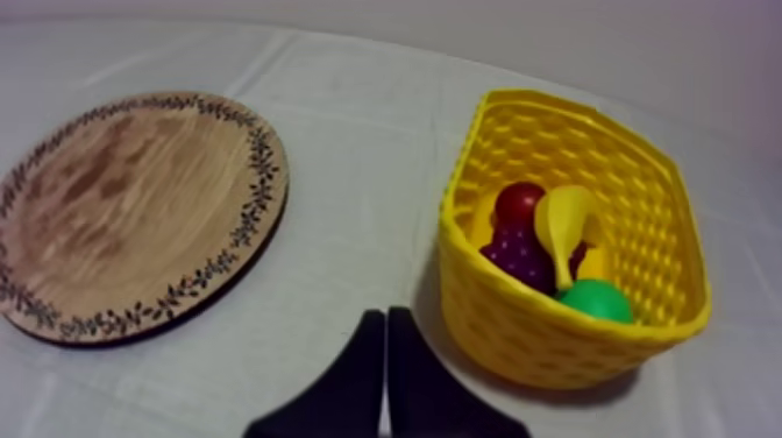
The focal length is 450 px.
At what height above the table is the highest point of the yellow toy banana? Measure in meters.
0.076

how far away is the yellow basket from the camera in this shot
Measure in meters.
0.229

